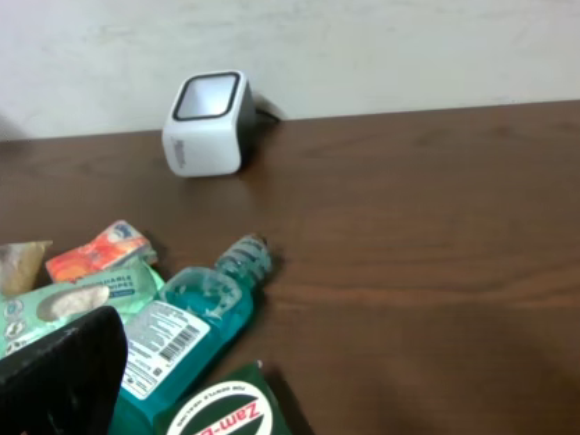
After turning the image 90 degrees counterclockwise, is the pale green packet located at x=21, y=317 above or below the teal bottle located at x=178, y=332? -> below
If the pale green packet located at x=21, y=317 were shoved straight toward the teal bottle located at x=178, y=332, which way would it slide in the camera's view, right or left? -> right
